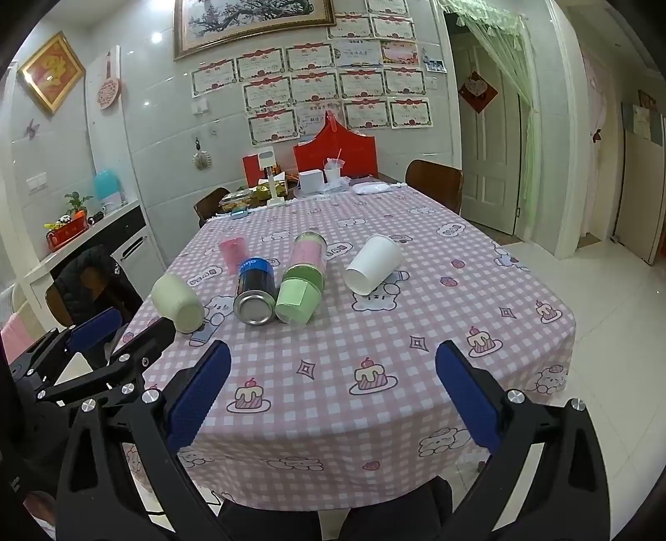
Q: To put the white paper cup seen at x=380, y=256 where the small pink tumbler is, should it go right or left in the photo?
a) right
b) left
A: b)
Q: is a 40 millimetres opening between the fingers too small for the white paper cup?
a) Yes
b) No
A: a)
